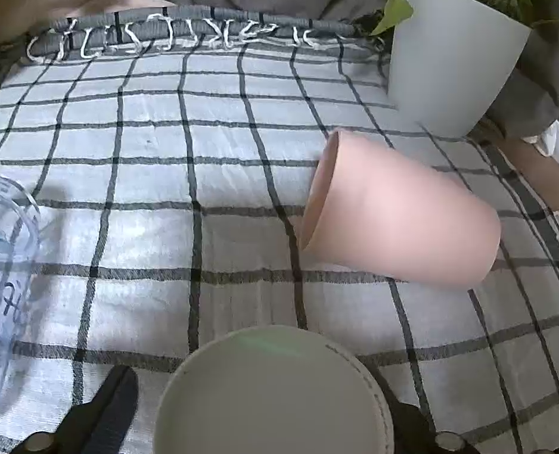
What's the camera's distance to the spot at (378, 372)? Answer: 17 cm
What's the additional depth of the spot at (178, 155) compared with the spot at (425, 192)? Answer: 9 cm
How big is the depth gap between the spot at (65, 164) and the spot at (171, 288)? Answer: 6 cm
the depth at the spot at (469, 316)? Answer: 20 cm
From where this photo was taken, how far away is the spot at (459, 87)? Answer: 32 cm
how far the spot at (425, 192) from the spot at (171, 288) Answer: 14 cm
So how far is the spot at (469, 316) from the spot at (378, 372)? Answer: 8 cm
